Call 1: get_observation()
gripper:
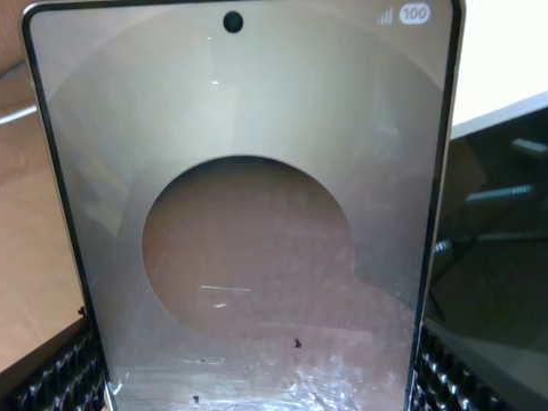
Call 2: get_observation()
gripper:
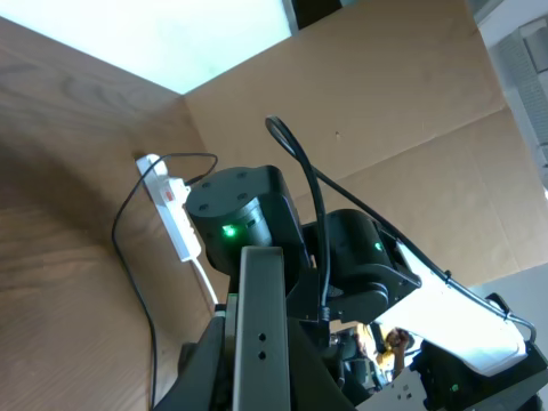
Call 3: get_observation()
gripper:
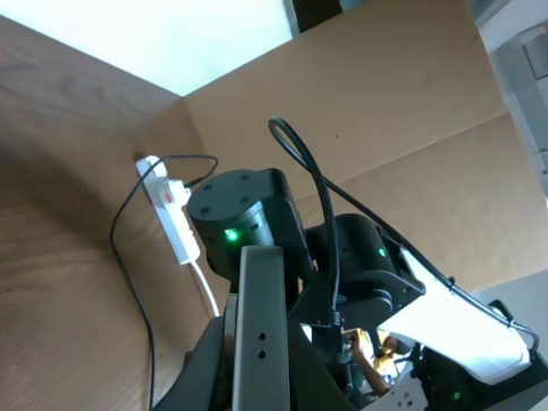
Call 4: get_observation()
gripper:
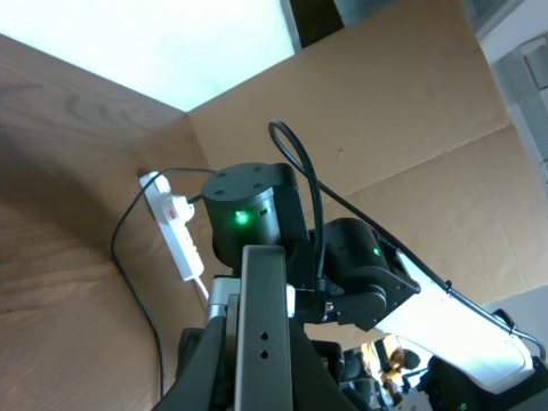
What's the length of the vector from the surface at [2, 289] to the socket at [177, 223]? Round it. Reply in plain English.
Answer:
~0.35 m
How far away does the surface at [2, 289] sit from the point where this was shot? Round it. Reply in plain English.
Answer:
That's 0.34 m.
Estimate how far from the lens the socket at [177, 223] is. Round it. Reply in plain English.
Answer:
The socket at [177, 223] sits about 0.68 m away.
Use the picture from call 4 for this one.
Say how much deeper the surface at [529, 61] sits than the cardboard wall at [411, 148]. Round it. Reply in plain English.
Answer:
Estimated 1.87 m.
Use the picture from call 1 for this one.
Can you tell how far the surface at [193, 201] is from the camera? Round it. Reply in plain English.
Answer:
Maybe 0.08 m.
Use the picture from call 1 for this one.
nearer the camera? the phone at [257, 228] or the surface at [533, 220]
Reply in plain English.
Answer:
The phone at [257, 228], by the look of it.
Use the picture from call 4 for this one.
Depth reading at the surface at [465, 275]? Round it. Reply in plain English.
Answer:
That's 0.97 m.
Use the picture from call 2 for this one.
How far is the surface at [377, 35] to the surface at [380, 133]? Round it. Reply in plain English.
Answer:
Somewhere around 0.25 m.
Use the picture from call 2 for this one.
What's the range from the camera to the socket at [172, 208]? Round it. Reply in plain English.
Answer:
About 0.69 m.
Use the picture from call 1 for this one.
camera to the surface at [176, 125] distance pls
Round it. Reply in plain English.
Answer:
0.07 m from the camera.
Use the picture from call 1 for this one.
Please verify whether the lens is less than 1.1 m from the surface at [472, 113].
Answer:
yes
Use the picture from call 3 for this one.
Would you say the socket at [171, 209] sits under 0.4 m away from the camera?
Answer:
no
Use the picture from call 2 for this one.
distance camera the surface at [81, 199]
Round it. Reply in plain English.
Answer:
Roughly 0.50 m.
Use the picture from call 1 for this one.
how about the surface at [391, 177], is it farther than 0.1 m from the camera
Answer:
no
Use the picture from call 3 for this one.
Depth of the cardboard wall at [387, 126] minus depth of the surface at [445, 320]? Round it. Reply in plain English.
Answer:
The cardboard wall at [387, 126] sits 0.67 m further back.
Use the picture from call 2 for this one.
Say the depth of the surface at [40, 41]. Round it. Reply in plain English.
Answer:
I'd say 0.55 m.
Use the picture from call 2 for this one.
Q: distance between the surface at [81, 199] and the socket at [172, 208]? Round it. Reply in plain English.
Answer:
0.20 m or so.
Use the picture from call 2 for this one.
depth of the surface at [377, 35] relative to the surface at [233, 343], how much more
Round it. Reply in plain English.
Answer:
Depth difference is 0.89 m.
